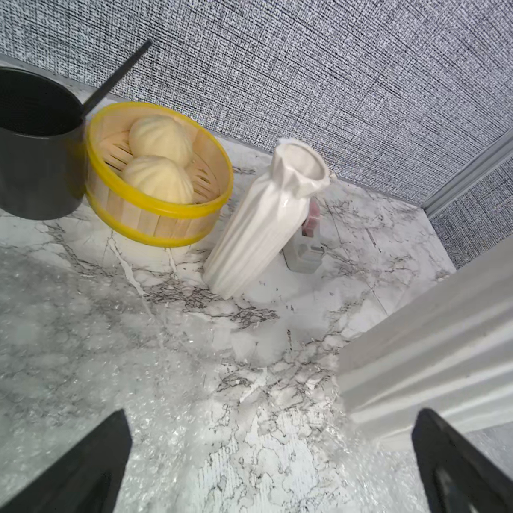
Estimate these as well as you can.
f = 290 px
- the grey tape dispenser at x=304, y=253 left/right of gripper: right
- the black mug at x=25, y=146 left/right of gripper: left
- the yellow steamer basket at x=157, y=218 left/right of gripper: left
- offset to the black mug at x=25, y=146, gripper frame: left: 19 cm, then up: 6 cm, then forward: 17 cm
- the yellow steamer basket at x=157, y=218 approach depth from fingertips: 22 cm
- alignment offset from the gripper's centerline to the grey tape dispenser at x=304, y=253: right: 6 cm, then down: 9 cm
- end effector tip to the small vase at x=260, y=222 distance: 18 cm
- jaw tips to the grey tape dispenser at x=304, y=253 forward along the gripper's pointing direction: 30 cm
